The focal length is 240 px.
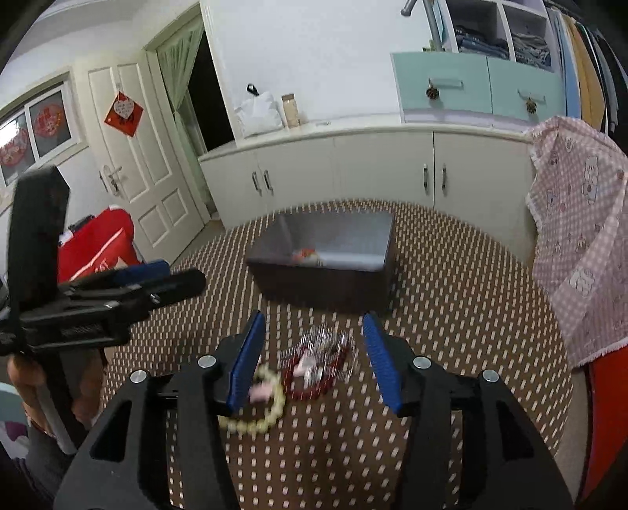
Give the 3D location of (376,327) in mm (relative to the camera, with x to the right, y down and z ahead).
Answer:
(29, 31, 103)

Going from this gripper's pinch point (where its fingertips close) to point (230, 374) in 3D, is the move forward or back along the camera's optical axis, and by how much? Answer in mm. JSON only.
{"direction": "back", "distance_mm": 62}

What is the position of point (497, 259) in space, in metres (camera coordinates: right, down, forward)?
(0.230, 0.003, 0.241)

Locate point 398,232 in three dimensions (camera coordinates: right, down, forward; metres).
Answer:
(0.122, -0.036, 0.331)

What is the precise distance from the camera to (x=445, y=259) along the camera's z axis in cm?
26.6

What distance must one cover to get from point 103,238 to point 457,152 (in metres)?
1.378

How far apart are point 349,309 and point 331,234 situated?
0.101 metres

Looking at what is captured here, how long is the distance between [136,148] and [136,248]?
0.793 meters

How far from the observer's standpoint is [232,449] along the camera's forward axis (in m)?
0.144

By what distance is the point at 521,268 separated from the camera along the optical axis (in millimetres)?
216

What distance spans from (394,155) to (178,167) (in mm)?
1939

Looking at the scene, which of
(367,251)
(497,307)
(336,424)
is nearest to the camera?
(336,424)

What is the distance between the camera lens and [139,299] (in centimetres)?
10.0

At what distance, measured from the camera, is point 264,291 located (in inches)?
10.32

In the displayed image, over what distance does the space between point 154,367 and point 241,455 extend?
154 millimetres

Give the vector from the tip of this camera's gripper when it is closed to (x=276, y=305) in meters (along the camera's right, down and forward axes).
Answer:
(-0.041, 0.017, 0.140)

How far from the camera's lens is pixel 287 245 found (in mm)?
321

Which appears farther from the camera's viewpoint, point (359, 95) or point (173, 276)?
point (359, 95)

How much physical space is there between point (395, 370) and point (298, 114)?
1355 millimetres

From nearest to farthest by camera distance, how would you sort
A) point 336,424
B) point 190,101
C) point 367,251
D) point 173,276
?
point 173,276 → point 336,424 → point 367,251 → point 190,101

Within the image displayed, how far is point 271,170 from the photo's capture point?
102.8cm

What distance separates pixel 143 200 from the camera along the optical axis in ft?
5.034

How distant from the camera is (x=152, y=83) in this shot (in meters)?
1.392

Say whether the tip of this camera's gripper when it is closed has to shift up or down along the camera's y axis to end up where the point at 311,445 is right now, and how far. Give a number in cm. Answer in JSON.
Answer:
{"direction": "down", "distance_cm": 10.3}

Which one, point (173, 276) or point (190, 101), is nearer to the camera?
point (173, 276)

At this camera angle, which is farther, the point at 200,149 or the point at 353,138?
the point at 200,149

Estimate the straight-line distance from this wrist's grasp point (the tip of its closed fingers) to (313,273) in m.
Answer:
0.088
